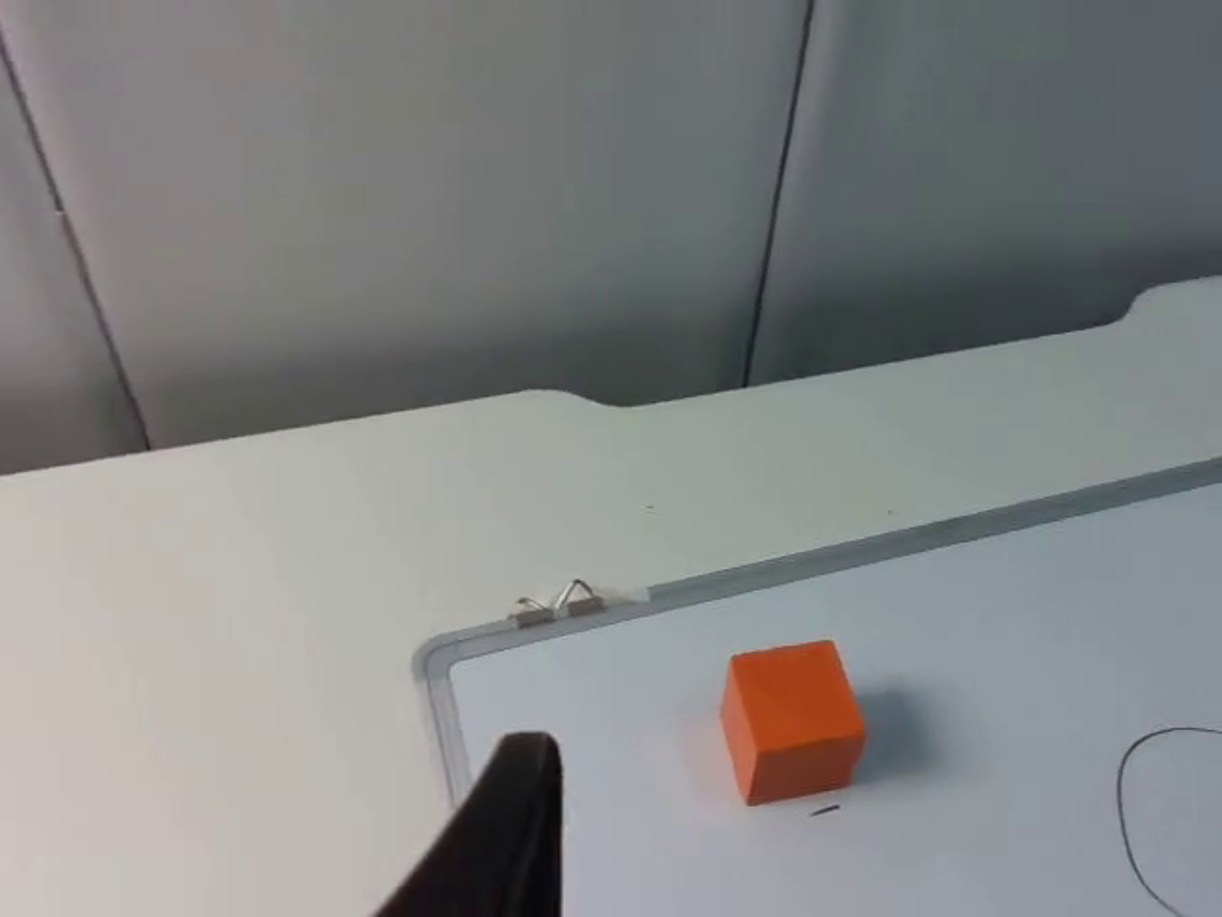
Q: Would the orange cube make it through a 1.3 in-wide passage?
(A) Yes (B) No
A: (B) No
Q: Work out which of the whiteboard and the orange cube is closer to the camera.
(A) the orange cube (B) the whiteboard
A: (A) the orange cube
